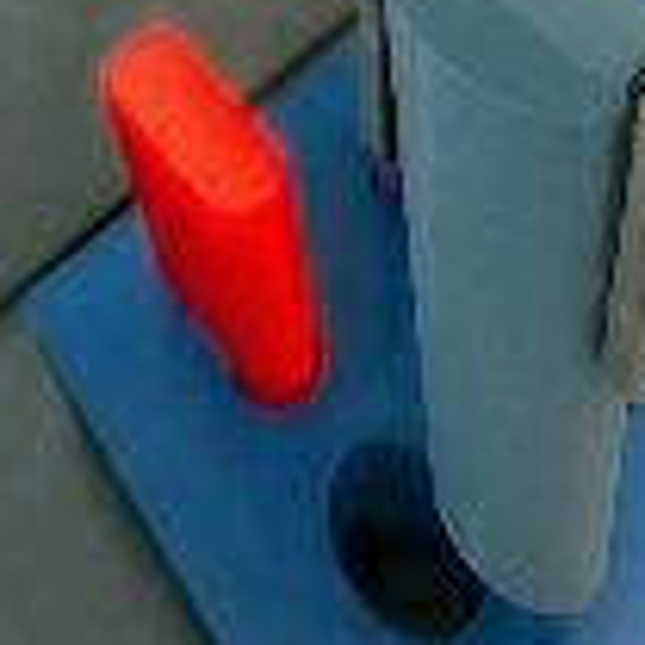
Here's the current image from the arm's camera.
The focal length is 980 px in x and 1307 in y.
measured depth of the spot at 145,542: 29.4 cm
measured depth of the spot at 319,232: 27.5 cm
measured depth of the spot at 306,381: 24.9 cm
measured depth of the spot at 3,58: 33.4 cm
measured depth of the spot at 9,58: 33.4 cm
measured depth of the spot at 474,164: 12.0 cm
